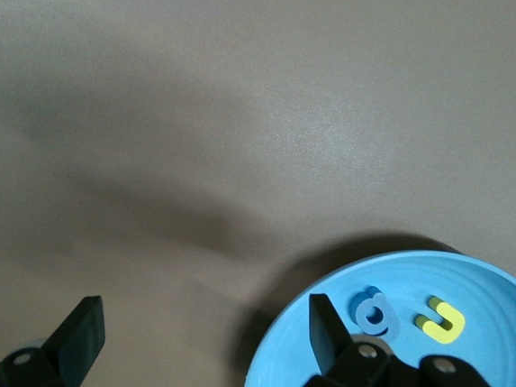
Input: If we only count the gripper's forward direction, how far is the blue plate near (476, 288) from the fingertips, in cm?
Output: About 4.5cm
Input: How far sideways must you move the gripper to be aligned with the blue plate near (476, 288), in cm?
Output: 16.3cm to the right
